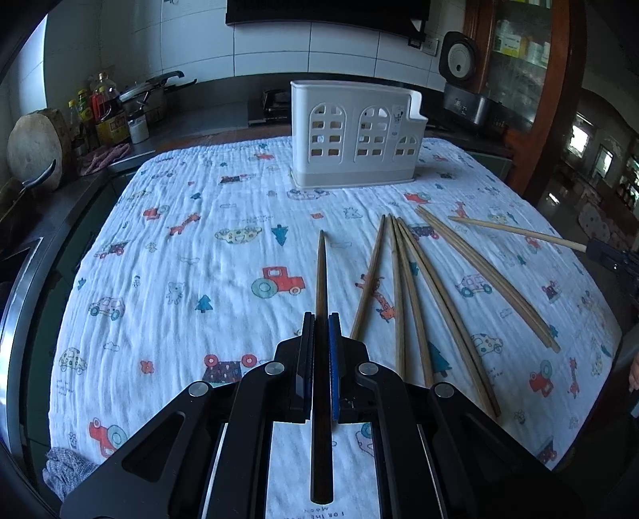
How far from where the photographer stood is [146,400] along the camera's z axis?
0.413 ft

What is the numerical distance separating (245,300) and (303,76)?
1070 mm

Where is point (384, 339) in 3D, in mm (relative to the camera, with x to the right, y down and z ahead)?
(49, 64, 182)

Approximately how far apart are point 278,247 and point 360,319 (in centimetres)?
11.0

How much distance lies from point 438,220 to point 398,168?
10.8 centimetres

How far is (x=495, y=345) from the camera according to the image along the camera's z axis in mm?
173

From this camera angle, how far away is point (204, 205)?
294 millimetres

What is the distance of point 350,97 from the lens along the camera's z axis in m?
0.243

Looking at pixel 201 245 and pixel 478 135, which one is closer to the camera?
pixel 201 245

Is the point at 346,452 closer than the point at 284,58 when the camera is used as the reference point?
Yes

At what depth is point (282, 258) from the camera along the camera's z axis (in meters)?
0.234

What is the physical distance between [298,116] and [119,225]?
11.41 inches

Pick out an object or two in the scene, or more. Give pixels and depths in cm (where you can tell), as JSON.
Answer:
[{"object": "round wooden block", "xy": [34, 146]}, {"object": "printed tablecloth", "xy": [180, 256], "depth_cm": 22.8}, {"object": "white utensil holder", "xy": [354, 140], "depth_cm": 28.9}, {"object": "dark wooden chopstick", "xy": [320, 272]}]

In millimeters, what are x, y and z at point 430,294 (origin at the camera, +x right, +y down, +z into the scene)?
(101, 34, 213)

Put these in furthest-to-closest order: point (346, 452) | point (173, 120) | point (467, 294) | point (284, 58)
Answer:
1. point (284, 58)
2. point (173, 120)
3. point (467, 294)
4. point (346, 452)

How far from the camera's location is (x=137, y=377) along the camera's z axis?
0.445ft

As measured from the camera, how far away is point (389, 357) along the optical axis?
0.562ft

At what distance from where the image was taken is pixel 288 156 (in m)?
0.402
